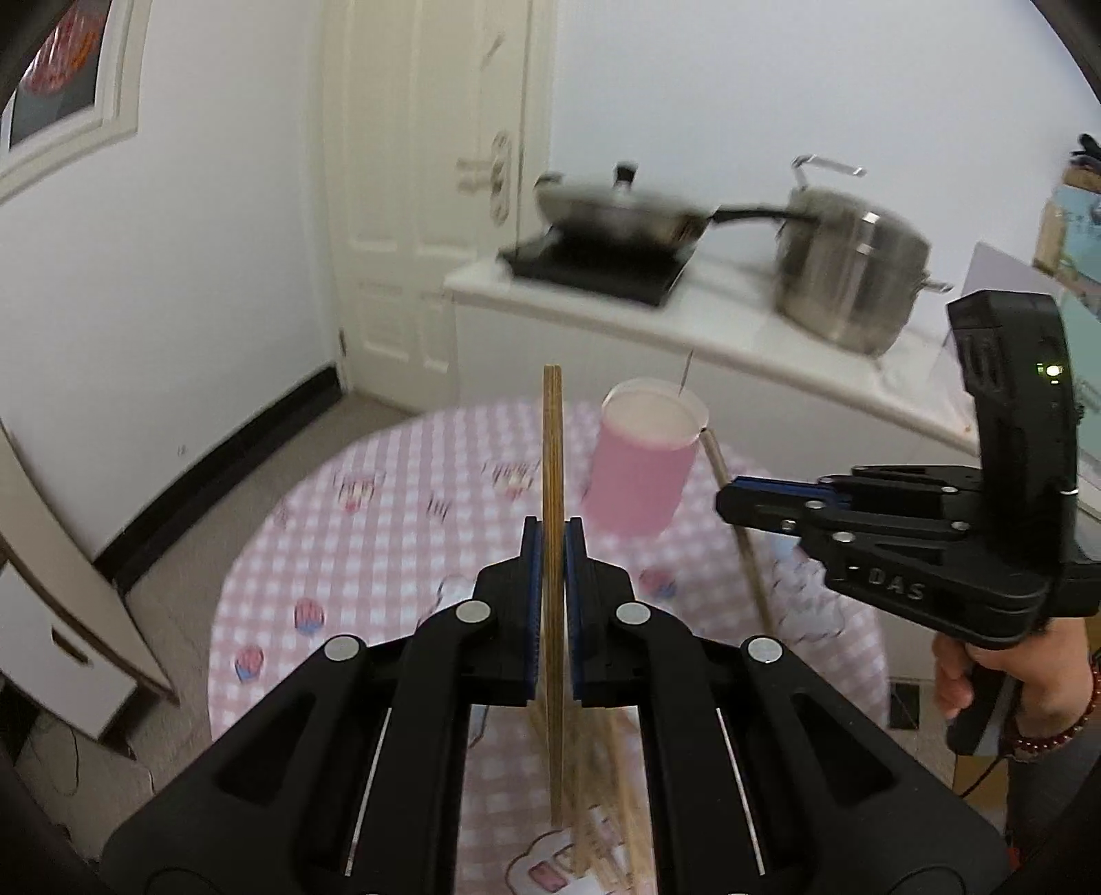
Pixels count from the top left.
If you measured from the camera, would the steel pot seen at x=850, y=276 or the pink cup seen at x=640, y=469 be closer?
Going with the pink cup.
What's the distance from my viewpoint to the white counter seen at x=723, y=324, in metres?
It's 0.579 metres away.
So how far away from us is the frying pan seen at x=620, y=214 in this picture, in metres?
The depth is 0.579 metres.
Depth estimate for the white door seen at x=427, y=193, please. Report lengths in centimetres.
Its depth is about 108.5 centimetres.
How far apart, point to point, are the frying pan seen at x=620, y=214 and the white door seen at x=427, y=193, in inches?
roughly 30.8 inches
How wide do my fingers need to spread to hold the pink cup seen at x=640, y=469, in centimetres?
Looks like 7.6 centimetres.
